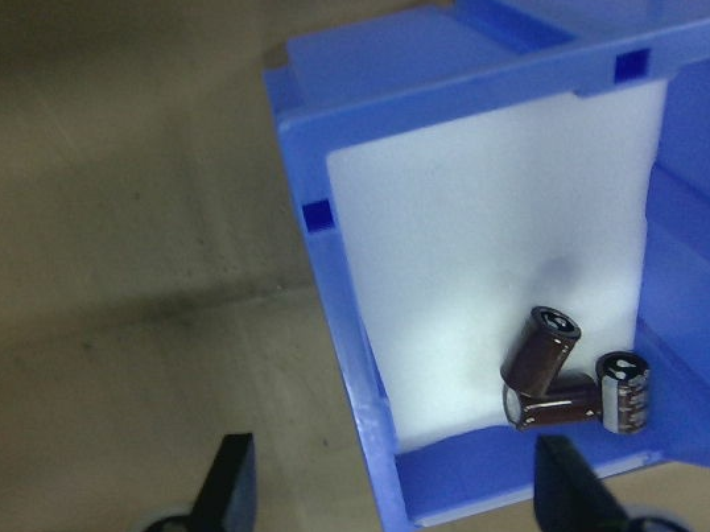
**Question:** Which one's further back, the spot at (380, 21) or the spot at (271, 442)?
**Answer:** The spot at (271, 442)

**Question:** Which one's further back, the spot at (327, 4) or the spot at (404, 359)?
**Answer:** The spot at (404, 359)

**Question:** Which one's further back, the spot at (13, 214) or the spot at (31, 449)?
**Answer:** The spot at (31, 449)

**Question:** What distance is the cells near (566, 401) from the camera at? In metres, please.
**Answer:** Approximately 0.410 metres

